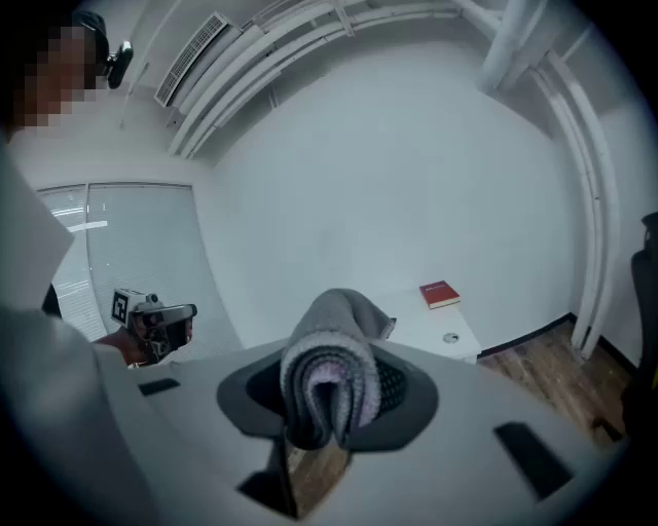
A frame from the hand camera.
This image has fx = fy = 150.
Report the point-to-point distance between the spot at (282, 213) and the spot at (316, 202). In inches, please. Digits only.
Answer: 13
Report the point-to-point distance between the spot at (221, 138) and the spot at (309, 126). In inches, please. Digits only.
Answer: 51
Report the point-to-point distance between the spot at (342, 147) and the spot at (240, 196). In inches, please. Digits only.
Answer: 44
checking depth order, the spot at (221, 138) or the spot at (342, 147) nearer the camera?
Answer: spot at (342, 147)
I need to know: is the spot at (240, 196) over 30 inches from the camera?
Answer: yes
